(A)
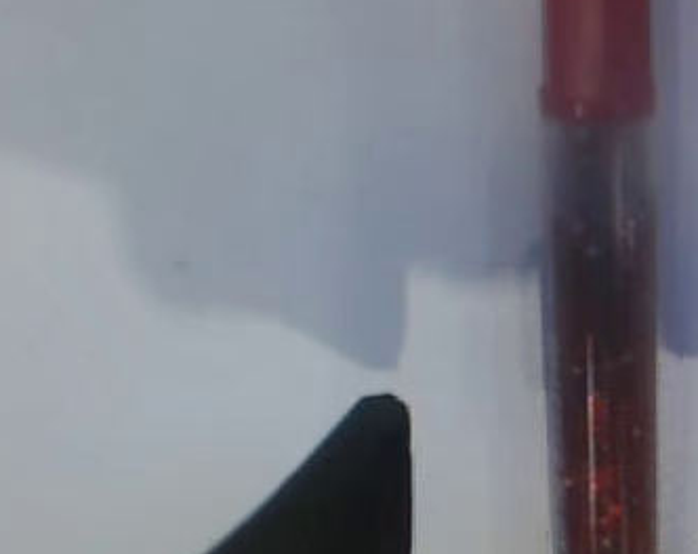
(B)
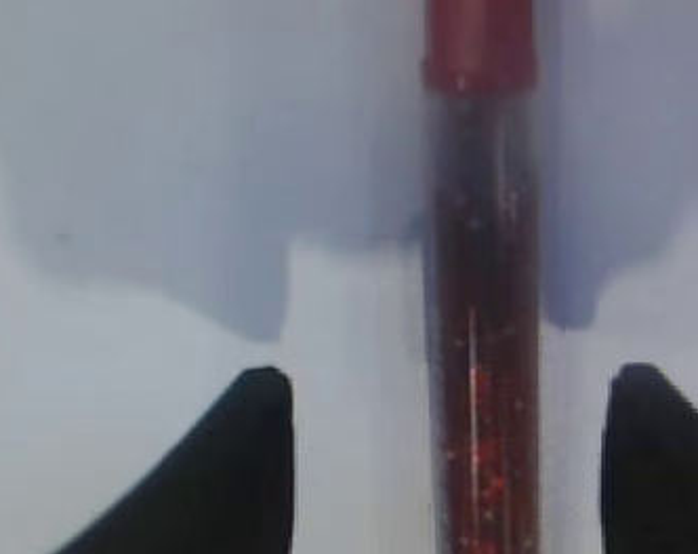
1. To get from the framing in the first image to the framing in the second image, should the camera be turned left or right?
right
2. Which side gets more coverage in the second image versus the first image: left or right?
right
